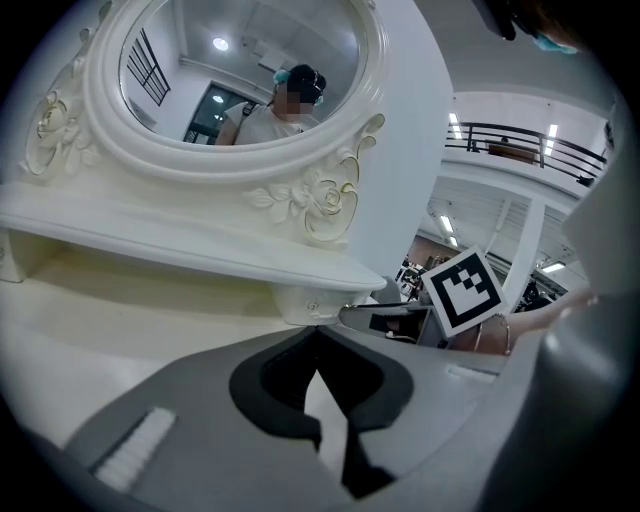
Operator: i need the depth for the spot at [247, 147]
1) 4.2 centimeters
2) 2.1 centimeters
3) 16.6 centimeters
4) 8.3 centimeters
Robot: 3
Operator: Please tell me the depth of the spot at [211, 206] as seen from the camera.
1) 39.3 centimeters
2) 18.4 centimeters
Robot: 2
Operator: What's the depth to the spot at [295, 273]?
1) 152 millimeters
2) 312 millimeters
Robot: 1
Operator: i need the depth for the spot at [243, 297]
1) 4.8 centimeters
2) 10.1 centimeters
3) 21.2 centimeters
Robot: 3
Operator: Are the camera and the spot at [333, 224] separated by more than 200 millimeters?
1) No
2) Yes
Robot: 2
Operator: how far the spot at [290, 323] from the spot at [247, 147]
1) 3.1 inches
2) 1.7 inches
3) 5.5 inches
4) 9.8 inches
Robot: 4
